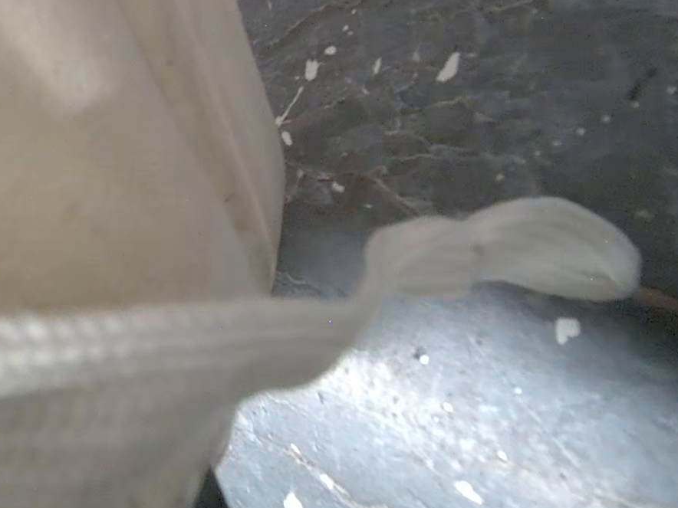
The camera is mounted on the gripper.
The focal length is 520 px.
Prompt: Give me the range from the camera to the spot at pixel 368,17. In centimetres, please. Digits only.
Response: 14.5

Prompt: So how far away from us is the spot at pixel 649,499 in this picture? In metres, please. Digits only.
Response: 0.144

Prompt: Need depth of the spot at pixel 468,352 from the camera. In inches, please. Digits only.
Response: 6.0

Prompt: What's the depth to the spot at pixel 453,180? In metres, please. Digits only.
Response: 0.146

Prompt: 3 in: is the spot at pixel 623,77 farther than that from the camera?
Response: Yes.

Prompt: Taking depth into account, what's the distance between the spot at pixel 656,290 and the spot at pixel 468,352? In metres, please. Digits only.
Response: 0.039

